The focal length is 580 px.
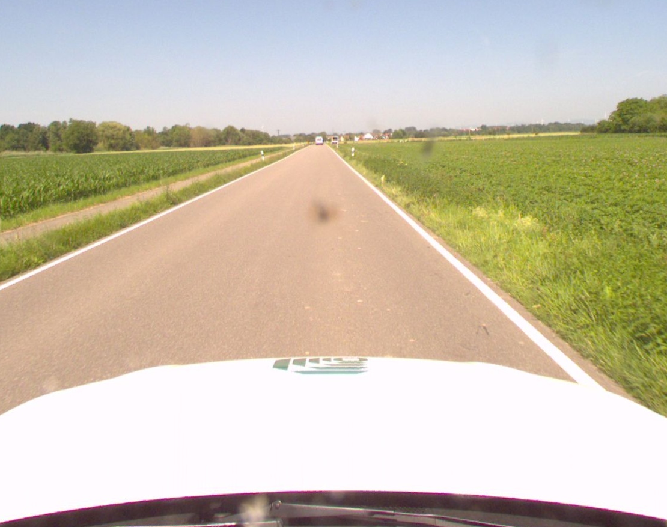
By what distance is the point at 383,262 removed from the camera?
748cm

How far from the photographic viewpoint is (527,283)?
19.4 feet

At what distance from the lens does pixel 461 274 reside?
6762 millimetres

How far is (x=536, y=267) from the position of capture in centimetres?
614

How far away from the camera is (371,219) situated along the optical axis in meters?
11.3

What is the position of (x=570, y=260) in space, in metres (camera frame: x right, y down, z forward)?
(2.37, -0.05, 6.06)

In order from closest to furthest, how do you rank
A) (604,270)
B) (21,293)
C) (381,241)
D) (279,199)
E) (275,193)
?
(604,270) < (21,293) < (381,241) < (279,199) < (275,193)

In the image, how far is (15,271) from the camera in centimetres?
789

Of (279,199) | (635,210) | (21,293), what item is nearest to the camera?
(21,293)

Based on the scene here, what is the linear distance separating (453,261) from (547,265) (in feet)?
5.11

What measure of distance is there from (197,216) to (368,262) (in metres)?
6.77

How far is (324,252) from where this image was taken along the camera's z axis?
8147mm

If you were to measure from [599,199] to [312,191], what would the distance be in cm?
814

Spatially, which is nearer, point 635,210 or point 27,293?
point 27,293

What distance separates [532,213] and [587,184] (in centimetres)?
787

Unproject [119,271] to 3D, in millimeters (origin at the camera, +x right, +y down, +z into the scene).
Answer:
(-2734, 84, 7493)

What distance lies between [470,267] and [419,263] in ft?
1.98

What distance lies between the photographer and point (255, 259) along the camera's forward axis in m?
7.68

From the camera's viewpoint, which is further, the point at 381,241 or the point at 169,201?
the point at 169,201

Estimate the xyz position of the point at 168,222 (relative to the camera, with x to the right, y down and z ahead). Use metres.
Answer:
(-3.48, -0.85, 12.25)

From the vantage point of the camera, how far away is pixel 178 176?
33.7 meters

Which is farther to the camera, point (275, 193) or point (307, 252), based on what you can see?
point (275, 193)

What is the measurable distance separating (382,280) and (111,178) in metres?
23.9
